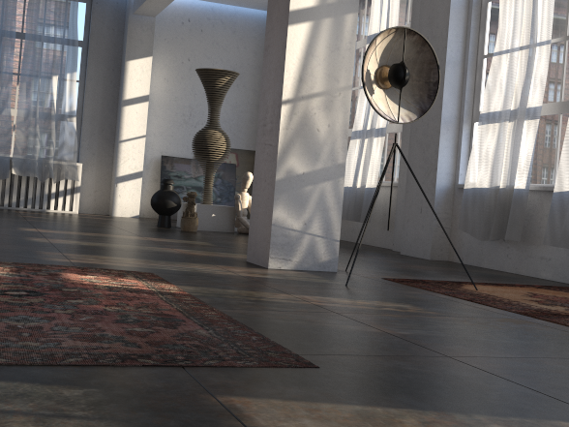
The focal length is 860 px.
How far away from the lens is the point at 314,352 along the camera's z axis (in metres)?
3.17

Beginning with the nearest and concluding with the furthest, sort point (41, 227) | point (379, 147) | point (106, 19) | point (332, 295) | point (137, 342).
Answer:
point (137, 342) → point (332, 295) → point (41, 227) → point (379, 147) → point (106, 19)

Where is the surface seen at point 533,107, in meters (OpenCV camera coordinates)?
(2.39, -1.01, 8.20)

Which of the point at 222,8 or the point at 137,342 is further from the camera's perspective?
the point at 222,8

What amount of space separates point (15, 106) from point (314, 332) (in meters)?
12.0

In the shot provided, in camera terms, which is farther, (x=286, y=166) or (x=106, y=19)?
(x=106, y=19)

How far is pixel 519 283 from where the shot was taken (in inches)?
285

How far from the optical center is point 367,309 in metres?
4.61

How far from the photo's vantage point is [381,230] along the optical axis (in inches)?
452

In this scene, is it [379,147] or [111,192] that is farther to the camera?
[111,192]

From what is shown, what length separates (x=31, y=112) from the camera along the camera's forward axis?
559 inches

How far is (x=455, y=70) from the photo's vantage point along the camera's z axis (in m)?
9.54

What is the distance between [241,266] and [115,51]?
934 centimetres

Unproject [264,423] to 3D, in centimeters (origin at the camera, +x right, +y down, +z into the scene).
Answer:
(-5, 52, 214)

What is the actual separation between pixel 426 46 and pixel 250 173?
5870 mm

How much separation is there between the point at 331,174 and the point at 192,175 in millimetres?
8800

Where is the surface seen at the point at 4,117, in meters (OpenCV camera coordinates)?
(-4.61, -1.58, 14.08)

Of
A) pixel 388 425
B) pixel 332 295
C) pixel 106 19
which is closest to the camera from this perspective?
pixel 388 425

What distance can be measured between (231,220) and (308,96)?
5.69m

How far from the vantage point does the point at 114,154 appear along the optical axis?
1498cm

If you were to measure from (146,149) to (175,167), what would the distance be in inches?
23.6

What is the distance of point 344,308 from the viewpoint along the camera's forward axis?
4.57 meters

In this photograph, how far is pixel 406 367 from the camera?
3.03m
